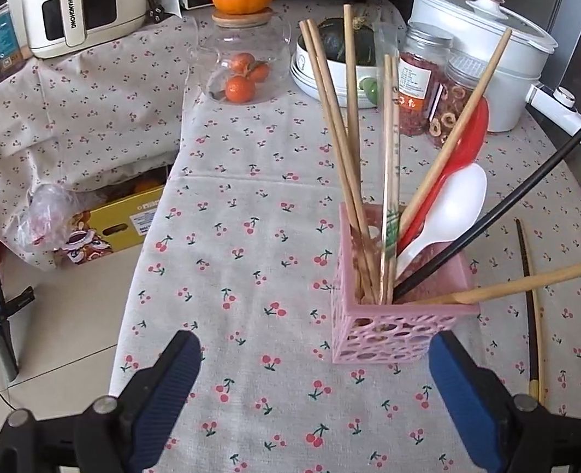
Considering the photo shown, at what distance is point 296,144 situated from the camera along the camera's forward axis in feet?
1.272

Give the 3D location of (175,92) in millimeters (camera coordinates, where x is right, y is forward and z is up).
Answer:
(-211, 546, 261)

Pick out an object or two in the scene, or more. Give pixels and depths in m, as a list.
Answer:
- red spoon (459, 155): 0.171 m
- black chopstick (498, 208): 0.158 m
- cherry-print tablecloth (273, 449): 0.197 m
- squash (333, 41): 0.393 m
- pink perforated holder (402, 321): 0.176 m
- white spoon (454, 208): 0.182 m

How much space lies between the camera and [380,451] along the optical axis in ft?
0.636

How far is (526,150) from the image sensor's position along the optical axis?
418 millimetres

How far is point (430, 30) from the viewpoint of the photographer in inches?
12.39

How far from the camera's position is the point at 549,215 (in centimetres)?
33.8

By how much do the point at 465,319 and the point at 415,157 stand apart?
0.214 meters

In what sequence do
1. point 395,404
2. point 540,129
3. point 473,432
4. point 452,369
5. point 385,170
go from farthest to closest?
point 540,129
point 395,404
point 385,170
point 452,369
point 473,432

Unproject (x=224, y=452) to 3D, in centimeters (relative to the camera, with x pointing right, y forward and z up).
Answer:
(-4.8, 19.4, -14.8)

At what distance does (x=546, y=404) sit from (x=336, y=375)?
194 mm

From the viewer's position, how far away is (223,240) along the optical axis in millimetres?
305

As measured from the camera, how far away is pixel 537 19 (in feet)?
1.410

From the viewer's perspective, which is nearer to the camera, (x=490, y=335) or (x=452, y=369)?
(x=452, y=369)

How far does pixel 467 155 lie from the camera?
0.168 m

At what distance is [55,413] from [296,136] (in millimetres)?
633

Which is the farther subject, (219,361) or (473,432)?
(219,361)

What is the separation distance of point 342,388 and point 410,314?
0.331ft
